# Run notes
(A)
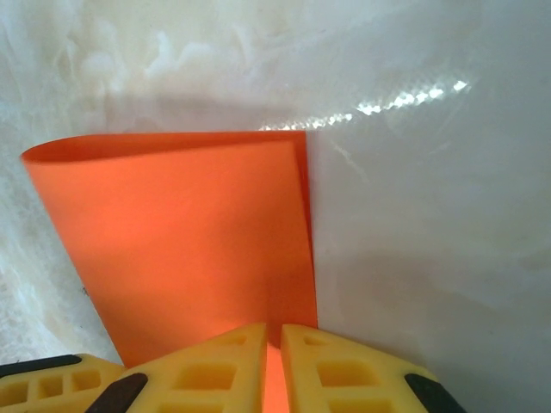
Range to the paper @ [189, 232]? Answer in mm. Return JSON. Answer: {"estimate_mm": 83}
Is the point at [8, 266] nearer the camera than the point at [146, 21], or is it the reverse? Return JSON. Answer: {"estimate": "point at [146, 21]"}
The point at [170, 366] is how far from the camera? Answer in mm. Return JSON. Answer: {"estimate_mm": 66}
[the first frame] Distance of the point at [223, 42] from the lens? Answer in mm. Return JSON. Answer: {"estimate_mm": 69}
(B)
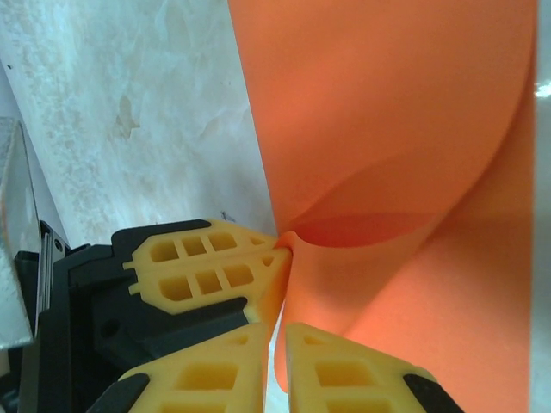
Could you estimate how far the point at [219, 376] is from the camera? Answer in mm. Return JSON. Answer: {"estimate_mm": 71}
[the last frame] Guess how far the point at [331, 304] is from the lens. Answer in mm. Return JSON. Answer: {"estimate_mm": 131}
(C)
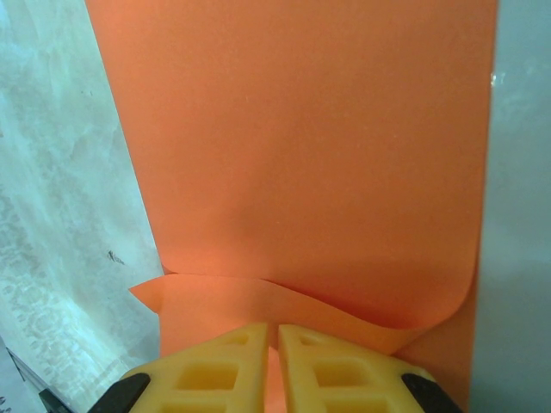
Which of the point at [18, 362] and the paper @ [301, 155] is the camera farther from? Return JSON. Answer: {"estimate": "point at [18, 362]"}
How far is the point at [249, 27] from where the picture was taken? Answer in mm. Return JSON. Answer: {"estimate_mm": 62}
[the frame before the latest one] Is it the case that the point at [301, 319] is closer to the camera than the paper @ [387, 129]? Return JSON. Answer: {"estimate": false}
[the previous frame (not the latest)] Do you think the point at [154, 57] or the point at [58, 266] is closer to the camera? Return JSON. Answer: {"estimate": "point at [58, 266]"}
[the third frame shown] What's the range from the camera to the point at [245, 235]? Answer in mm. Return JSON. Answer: {"estimate_mm": 85}
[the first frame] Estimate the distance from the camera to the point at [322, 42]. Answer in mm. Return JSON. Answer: {"estimate_mm": 58}
